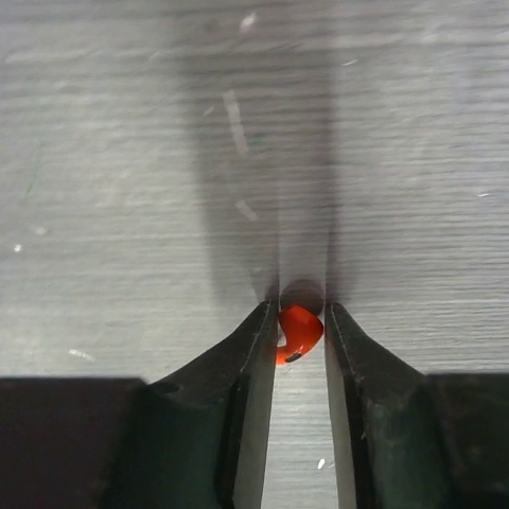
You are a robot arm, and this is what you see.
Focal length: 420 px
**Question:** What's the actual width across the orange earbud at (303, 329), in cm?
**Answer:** The breadth of the orange earbud at (303, 329) is about 1.3 cm.

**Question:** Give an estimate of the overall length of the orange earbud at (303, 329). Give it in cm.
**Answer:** The longest side of the orange earbud at (303, 329) is approximately 1.9 cm.

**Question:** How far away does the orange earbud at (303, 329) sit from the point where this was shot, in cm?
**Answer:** The orange earbud at (303, 329) has a depth from the camera of 14.5 cm.

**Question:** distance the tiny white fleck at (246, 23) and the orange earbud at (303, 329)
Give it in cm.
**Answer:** The straight-line distance between the tiny white fleck at (246, 23) and the orange earbud at (303, 329) is 9.4 cm.

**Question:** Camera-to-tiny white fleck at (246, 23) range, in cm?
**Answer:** The tiny white fleck at (246, 23) appears at a camera distance of 9.9 cm.

